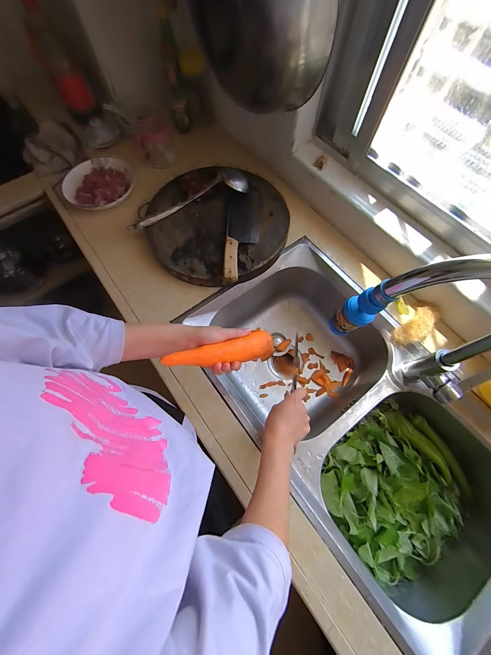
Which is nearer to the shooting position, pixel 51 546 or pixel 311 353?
pixel 51 546

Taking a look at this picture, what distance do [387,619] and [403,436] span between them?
31.9 centimetres

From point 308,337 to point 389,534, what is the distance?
493mm

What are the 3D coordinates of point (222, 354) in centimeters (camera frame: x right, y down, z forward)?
(-3.6, 4.2, 39.5)

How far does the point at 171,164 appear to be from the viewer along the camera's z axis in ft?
2.519

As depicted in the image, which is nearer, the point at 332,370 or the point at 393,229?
the point at 393,229

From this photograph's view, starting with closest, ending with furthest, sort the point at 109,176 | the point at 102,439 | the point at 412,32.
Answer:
the point at 102,439, the point at 412,32, the point at 109,176

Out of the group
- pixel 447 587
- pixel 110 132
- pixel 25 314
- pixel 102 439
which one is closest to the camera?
pixel 102 439

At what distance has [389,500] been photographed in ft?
1.850

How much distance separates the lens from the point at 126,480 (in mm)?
231

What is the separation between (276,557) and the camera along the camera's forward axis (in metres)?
0.278

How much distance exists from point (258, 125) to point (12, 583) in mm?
910

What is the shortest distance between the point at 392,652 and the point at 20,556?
1.877ft

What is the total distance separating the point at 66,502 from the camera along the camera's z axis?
180 millimetres

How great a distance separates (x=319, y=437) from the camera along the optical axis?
51.9 cm

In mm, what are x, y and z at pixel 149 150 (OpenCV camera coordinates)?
(-298, -549, 766)

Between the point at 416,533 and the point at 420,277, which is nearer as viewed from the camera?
the point at 420,277

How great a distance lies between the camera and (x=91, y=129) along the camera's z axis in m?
0.806

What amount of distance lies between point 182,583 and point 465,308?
2.242ft

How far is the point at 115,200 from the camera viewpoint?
69.2cm

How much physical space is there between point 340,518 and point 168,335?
21.82 inches

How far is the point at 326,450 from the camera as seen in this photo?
1.664 ft

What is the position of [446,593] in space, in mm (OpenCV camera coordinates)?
(377, 499, 466)
